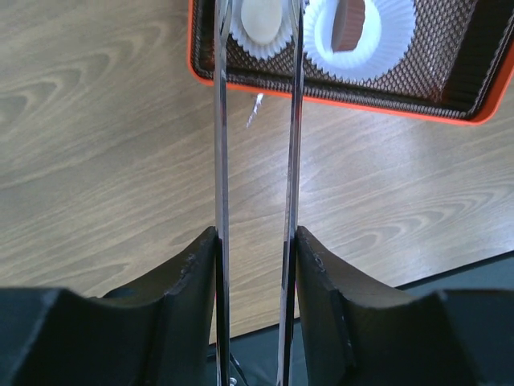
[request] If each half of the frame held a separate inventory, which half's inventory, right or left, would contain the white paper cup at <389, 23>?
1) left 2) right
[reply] 2
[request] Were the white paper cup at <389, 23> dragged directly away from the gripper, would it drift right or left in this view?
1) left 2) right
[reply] 2
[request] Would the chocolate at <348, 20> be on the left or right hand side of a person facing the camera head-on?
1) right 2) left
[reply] 2
